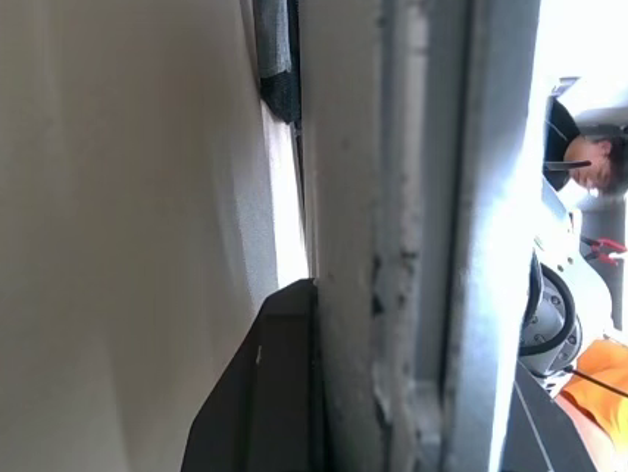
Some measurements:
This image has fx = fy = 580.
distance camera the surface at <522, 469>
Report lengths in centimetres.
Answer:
6.1
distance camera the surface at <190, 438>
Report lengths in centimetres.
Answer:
6.4
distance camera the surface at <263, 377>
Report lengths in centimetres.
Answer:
6.8
